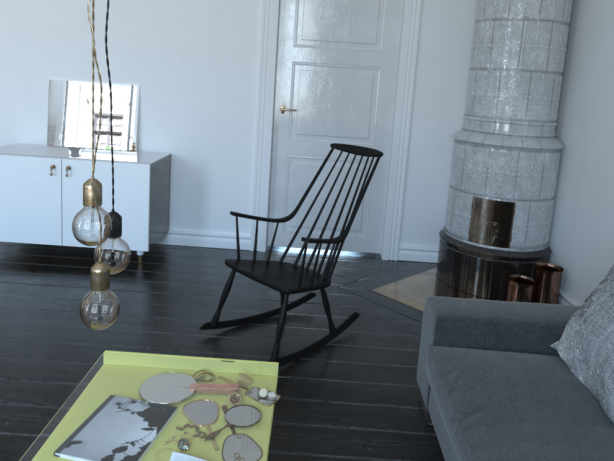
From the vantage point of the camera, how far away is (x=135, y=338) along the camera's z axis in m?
2.88

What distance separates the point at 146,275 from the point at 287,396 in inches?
64.9

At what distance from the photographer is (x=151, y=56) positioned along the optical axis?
4003 millimetres

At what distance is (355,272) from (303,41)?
177 cm

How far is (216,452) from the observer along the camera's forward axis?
10.1 m

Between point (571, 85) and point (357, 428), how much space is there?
2.64m

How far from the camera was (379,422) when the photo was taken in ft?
7.68

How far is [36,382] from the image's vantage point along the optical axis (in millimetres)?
2448

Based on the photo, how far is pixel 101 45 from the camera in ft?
13.1

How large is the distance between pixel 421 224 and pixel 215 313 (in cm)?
200

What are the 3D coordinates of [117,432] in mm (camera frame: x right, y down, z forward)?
(-2999, 3162, 9069)

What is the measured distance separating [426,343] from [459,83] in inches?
93.9

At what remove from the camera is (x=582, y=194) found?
11.1 feet

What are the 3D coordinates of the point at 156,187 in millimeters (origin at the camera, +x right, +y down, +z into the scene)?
(-2554, -721, 9220)

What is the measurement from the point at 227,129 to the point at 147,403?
6642 mm

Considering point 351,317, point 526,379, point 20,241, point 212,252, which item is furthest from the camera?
point 212,252

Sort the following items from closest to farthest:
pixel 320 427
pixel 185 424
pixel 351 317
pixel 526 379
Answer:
pixel 526 379, pixel 320 427, pixel 351 317, pixel 185 424

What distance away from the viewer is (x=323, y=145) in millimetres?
4216

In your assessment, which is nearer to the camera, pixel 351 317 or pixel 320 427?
pixel 320 427

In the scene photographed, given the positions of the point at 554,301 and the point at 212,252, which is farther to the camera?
the point at 212,252

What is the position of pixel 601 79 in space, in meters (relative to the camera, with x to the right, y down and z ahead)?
(1.74, -0.89, 3.17)

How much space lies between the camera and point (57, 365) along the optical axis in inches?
102

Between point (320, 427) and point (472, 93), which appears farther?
point (472, 93)
